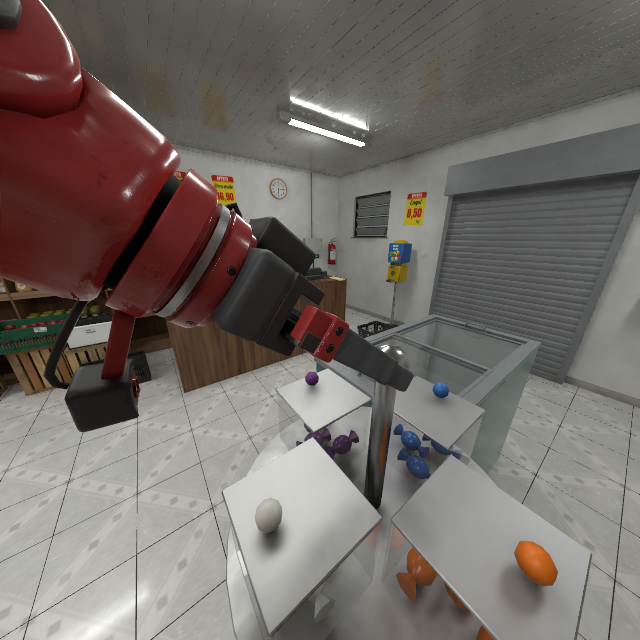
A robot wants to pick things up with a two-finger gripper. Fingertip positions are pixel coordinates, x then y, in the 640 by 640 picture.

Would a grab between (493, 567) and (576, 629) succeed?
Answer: No

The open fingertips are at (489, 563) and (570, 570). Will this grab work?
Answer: Yes

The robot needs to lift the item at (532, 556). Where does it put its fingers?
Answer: [[496, 538], [573, 608]]

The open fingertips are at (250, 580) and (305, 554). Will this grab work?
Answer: No

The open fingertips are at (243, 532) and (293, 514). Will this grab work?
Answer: Yes

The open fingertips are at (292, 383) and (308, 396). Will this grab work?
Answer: No

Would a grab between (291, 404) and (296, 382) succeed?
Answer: No

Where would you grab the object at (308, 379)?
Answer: [[304, 377], [323, 388]]

